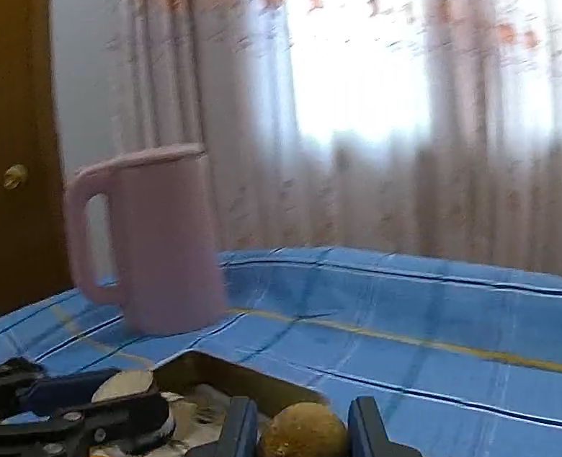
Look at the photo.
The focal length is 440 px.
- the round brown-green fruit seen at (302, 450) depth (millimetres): 98
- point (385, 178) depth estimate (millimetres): 1359
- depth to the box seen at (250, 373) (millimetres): 331
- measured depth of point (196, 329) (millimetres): 518
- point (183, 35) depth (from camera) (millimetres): 1048
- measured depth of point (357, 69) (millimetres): 1286
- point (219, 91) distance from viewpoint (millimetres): 1116
